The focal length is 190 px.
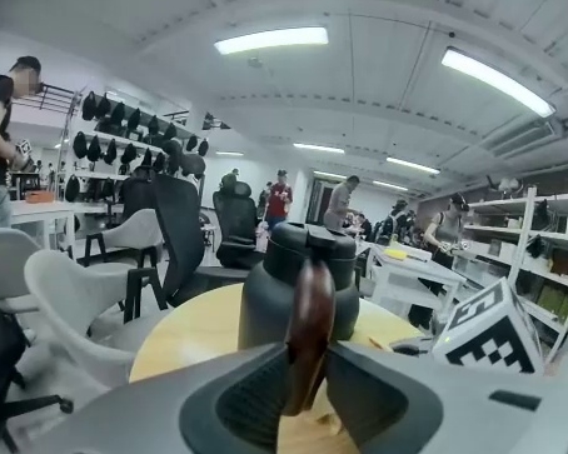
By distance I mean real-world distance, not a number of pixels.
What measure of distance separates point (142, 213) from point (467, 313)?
157.0 centimetres

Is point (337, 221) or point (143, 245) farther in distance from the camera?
point (337, 221)

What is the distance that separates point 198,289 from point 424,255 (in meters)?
1.60

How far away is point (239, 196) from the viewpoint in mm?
1877

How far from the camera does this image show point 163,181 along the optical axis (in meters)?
0.86

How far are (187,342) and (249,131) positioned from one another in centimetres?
548.0

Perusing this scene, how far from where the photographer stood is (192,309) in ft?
1.15

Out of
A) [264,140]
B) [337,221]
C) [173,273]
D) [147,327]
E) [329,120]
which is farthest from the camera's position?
[264,140]

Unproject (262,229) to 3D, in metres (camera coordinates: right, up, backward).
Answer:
(-0.326, -0.034, -2.819)

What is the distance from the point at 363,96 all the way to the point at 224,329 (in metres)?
3.47

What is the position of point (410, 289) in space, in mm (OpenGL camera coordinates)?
(901, -431, -1115)

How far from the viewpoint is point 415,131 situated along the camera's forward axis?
2.93 meters

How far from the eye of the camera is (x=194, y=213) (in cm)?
118.2

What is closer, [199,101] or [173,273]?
[173,273]

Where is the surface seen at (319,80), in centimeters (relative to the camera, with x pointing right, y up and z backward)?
(47.0, 221.8, -250.0)

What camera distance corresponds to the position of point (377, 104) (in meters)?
2.64

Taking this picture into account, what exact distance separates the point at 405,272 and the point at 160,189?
4.659ft

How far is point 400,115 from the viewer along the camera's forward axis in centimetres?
258.3

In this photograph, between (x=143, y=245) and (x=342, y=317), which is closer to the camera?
(x=342, y=317)

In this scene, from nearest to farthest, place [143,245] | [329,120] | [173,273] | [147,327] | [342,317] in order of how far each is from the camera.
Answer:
[342,317], [147,327], [173,273], [143,245], [329,120]

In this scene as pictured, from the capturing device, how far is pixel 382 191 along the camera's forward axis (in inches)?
197.20

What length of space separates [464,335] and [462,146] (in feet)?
14.70

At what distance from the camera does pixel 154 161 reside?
2.31m
